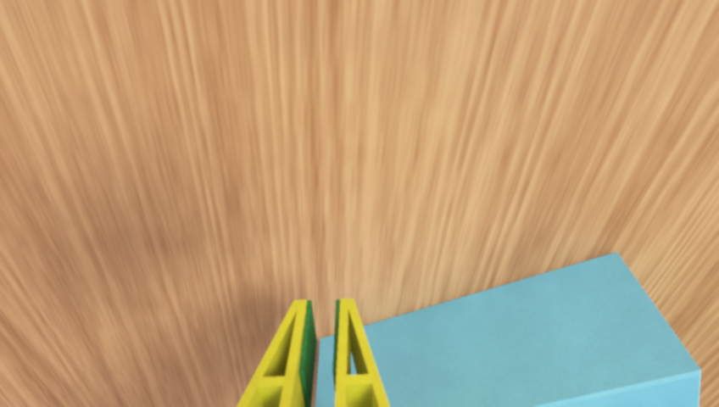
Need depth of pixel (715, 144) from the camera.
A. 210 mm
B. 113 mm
B.
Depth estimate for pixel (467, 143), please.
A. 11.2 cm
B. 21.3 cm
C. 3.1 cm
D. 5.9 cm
A.
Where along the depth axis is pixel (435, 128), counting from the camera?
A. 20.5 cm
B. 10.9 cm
B.
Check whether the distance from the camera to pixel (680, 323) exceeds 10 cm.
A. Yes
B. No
A.
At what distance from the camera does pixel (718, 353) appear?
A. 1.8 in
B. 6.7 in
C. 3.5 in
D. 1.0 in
B.
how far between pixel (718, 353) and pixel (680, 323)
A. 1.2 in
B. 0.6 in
A.
